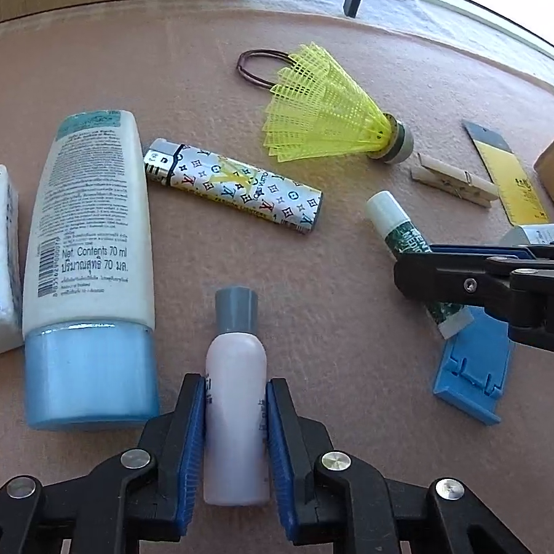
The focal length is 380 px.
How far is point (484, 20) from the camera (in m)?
0.425
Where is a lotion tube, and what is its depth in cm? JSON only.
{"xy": [89, 268], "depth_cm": 11.3}
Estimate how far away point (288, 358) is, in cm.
13.8
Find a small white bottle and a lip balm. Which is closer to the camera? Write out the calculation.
Small white bottle: at (237, 403), depth ~ 11.1 cm
Lip balm: at (393, 228), depth ~ 15.3 cm
Depths: 11.1 < 15.3
Closer: small white bottle
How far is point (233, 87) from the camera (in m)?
0.208
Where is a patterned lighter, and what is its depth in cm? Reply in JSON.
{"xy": [233, 185], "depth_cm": 15.8}
